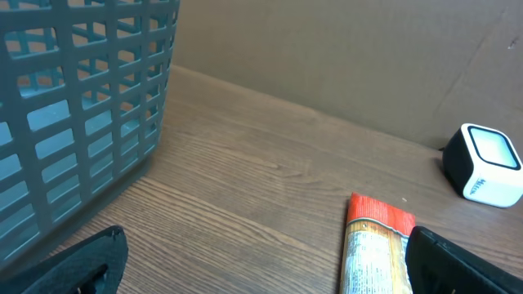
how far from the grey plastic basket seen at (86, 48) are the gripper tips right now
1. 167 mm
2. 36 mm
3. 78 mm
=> 1
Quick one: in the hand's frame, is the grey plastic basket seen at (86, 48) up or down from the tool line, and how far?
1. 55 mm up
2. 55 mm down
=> 1
